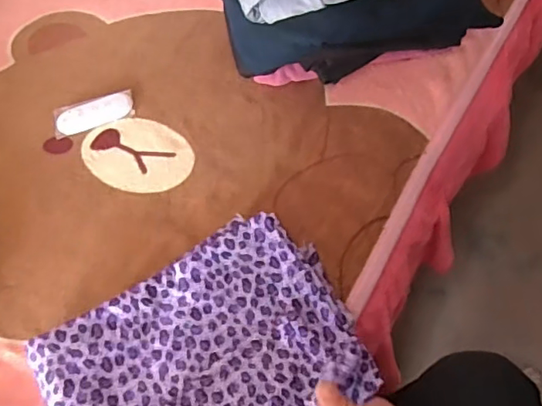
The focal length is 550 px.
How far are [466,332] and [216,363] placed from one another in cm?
55.1

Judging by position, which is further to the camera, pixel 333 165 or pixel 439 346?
pixel 439 346

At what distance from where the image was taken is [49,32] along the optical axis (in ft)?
2.535

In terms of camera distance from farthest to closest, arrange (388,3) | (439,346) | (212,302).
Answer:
1. (439,346)
2. (388,3)
3. (212,302)

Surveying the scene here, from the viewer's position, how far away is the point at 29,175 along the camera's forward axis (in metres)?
0.656

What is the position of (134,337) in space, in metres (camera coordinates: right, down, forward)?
(-0.126, 0.122, 0.527)

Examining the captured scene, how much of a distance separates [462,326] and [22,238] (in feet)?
2.236

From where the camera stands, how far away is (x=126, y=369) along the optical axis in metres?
0.512

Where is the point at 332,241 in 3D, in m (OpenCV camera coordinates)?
(0.065, 0.039, 0.587)

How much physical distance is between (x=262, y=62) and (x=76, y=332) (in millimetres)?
346

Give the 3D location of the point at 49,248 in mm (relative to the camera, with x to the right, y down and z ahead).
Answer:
(-240, 46, 605)

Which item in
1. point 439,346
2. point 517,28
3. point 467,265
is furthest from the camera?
point 467,265

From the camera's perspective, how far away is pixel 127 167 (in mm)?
653

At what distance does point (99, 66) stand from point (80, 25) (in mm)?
98

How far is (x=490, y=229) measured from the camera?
101.5 cm

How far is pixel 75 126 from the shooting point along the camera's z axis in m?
0.682

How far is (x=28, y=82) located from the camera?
0.724 metres

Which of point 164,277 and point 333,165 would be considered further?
point 333,165

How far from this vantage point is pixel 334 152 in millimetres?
638

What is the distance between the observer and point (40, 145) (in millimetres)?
677

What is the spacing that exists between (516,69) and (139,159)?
0.561 metres

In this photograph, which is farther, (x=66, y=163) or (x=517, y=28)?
(x=517, y=28)

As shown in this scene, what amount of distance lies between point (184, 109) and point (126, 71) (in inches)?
4.42
